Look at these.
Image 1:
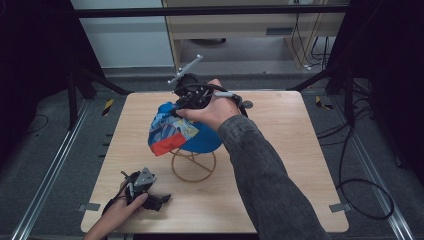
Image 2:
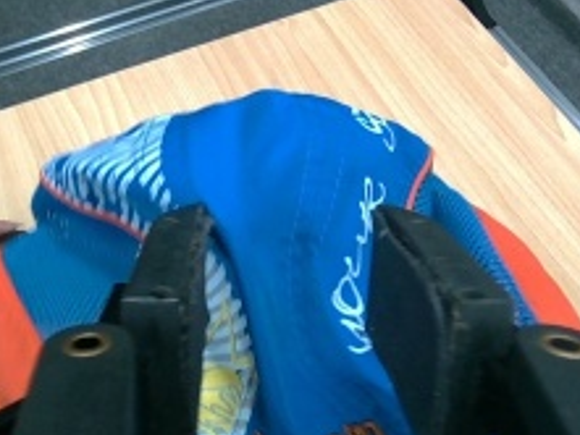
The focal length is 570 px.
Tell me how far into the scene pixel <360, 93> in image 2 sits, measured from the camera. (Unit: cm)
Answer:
49.4
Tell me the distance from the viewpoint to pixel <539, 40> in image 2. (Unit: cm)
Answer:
143.1
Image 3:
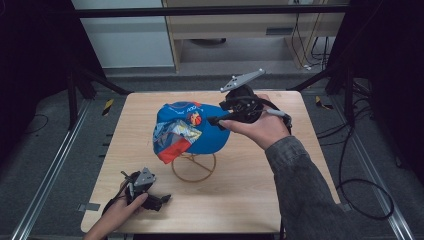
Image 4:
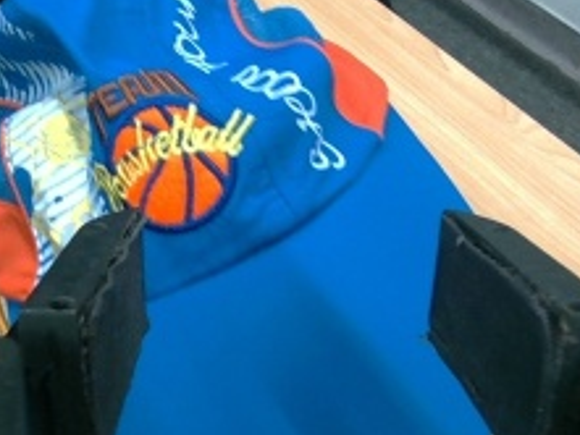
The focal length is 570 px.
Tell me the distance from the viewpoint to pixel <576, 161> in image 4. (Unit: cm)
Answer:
50.4
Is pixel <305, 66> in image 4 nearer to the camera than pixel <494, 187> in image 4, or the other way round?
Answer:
pixel <305, 66> in image 4
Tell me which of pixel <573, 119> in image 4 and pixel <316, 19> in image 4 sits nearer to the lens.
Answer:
pixel <316, 19> in image 4
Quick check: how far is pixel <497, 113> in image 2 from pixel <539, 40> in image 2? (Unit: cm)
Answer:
108.0
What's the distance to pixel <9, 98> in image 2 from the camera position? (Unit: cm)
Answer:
118.8
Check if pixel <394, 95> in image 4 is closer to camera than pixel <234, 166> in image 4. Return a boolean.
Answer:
false
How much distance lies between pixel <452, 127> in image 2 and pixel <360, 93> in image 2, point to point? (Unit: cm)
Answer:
8.1
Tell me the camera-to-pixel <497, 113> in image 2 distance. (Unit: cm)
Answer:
49.9
